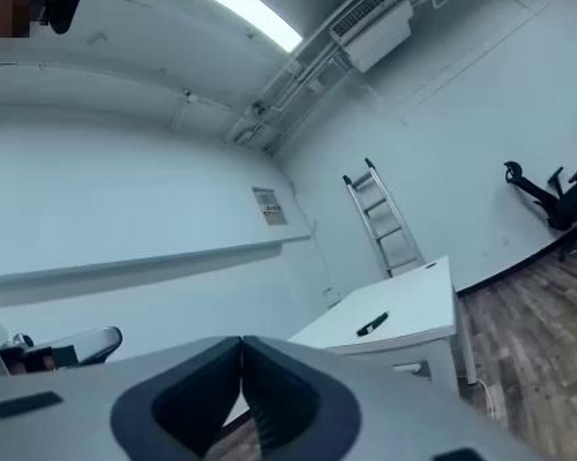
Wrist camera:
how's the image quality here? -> it's a bit soft and blurry, with a cool bluish tint and wide-angle distortion.
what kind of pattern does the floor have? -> wood grain planks
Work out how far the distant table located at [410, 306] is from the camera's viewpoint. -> 2.0 feet.
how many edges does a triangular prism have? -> nine edges
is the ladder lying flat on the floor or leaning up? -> leaning up
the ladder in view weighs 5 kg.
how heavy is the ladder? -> the ladder weighs 5 kg.
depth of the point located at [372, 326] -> 1.9 feet.
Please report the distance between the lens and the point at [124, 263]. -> 3.6 feet.
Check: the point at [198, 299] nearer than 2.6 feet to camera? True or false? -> False.
